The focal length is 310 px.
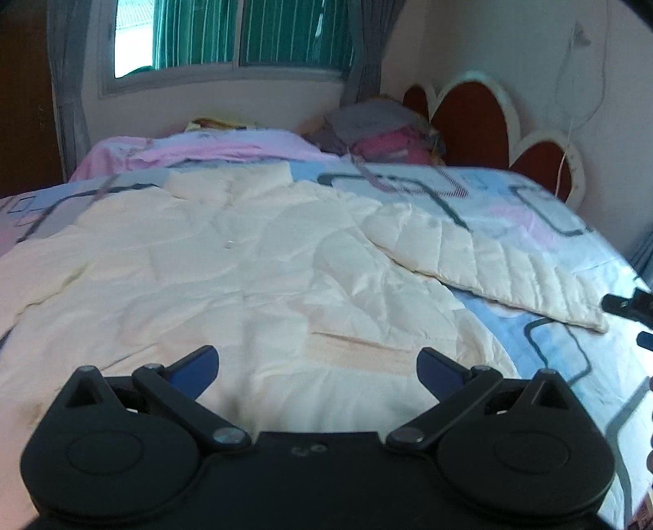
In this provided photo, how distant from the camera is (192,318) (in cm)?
24.7

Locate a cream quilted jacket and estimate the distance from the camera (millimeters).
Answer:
[244, 261], 336 millimeters

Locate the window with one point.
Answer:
(229,36)

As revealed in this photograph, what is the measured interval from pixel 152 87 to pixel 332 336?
1.820 m

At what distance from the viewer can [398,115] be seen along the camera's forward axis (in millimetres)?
1432

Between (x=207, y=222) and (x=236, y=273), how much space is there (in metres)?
0.118

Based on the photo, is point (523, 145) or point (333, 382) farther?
point (523, 145)

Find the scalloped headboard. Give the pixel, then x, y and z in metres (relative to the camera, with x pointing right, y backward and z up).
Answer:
(473,109), at (0.799, -1.255, 0.856)

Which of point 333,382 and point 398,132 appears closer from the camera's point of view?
point 333,382

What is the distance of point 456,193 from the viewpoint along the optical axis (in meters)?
0.620

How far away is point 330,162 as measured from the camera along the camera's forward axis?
66.3 centimetres

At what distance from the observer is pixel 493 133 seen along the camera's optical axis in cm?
118.3

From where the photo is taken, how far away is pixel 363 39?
4.668 feet

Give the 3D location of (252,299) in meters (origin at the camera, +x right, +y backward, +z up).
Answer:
(-0.064, -0.280, -0.023)

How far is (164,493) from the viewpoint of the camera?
38 millimetres

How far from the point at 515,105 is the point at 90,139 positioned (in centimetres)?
231.3

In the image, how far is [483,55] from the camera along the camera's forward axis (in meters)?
1.127

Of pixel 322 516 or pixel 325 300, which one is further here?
pixel 325 300

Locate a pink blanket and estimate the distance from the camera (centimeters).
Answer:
(196,150), 68.1 centimeters

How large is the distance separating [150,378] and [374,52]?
206.8 centimetres

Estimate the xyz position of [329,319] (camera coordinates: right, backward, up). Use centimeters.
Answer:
(0.9, -27.2, -4.0)
